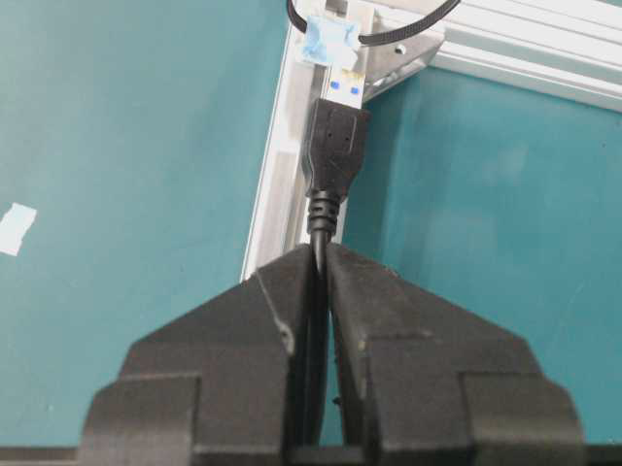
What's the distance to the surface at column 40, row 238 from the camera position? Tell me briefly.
About 21.5 centimetres.
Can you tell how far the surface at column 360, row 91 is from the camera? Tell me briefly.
The depth is 21.8 centimetres.
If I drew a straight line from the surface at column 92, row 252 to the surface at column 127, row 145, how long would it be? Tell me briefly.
Roughly 4.2 centimetres.
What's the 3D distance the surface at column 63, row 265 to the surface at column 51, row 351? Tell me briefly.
The distance is about 2.9 centimetres.
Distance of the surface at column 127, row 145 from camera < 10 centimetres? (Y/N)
N
